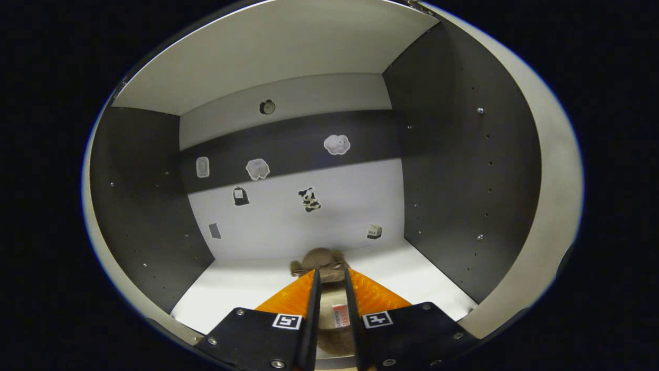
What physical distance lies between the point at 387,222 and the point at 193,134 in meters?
0.51

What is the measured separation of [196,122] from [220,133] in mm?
99

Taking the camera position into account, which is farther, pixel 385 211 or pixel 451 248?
pixel 385 211

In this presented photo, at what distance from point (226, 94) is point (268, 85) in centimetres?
10.6

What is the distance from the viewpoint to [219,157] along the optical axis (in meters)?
0.30

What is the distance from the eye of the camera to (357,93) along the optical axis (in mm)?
304

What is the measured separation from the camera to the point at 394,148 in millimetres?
322

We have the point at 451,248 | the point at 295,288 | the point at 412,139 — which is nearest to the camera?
the point at 295,288

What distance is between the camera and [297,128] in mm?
310

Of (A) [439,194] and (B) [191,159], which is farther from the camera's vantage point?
(B) [191,159]

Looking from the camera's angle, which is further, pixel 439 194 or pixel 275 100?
pixel 275 100

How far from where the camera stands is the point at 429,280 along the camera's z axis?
19.9cm

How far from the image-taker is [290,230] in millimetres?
339

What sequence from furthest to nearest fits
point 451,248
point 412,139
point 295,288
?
point 412,139 > point 451,248 > point 295,288

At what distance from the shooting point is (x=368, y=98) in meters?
0.31

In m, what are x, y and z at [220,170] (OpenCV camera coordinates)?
(-0.234, -0.037, 0.309)

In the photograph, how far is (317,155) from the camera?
320mm

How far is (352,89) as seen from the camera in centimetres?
30.2

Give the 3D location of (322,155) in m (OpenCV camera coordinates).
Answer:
(-0.014, -0.066, 0.320)

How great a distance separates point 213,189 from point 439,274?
1.585 ft

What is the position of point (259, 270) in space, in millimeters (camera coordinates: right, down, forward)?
(-149, 203, 295)

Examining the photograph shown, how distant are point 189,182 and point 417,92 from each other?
0.51 meters

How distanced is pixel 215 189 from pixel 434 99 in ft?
1.47
